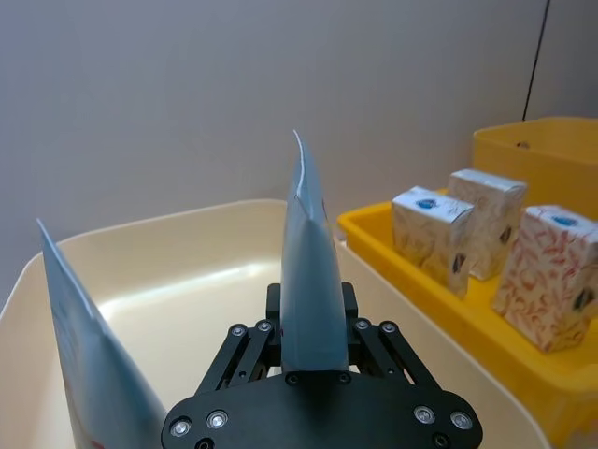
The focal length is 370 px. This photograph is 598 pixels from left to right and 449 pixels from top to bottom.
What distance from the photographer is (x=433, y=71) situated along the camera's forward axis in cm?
43.1

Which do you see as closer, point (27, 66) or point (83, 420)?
point (83, 420)

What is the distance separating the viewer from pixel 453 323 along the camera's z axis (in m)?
0.245

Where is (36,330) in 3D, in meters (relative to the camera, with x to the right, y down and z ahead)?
(-0.203, 0.081, 0.283)

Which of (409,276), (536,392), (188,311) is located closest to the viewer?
(536,392)

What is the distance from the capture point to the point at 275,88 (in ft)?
1.197

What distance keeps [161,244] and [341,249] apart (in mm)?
188

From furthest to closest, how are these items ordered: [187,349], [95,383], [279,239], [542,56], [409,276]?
1. [542,56]
2. [279,239]
3. [187,349]
4. [409,276]
5. [95,383]

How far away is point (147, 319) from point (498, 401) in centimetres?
29.7

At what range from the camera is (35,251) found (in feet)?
1.116

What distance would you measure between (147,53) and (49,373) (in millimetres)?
270

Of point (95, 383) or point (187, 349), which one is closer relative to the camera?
point (95, 383)

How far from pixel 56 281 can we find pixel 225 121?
0.890 ft

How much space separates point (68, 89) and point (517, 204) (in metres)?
0.409

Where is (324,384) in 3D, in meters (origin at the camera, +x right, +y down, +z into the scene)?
(0.008, 0.050, 0.115)

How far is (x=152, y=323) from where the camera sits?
34.4 centimetres

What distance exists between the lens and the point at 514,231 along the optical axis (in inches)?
14.21

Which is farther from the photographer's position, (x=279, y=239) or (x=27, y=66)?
(x=279, y=239)

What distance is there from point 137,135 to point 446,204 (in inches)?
10.93

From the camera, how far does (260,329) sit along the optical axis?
151 mm

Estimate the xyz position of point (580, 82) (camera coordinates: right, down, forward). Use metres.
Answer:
(0.422, -0.214, 0.544)

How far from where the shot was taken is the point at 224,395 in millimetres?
117

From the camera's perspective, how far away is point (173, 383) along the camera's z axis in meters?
0.286
